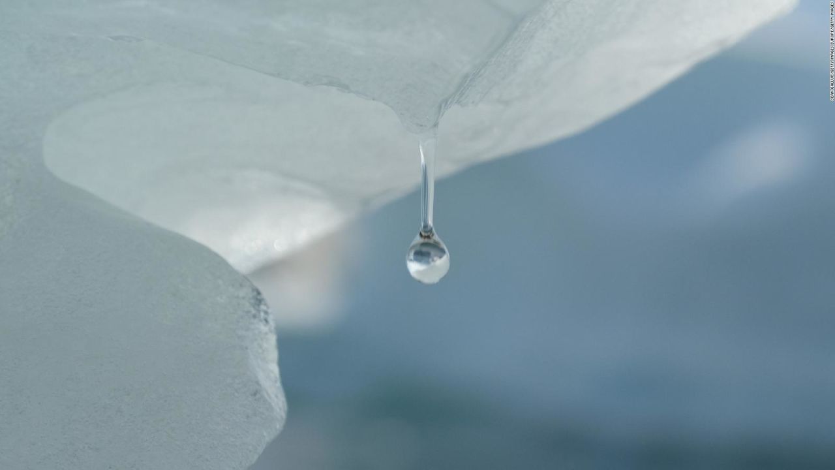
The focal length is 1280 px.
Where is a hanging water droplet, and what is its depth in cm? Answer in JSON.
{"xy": [426, 240], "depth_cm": 15.8}
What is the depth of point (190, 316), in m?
0.160
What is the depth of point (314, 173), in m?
0.186
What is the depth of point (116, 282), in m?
0.158
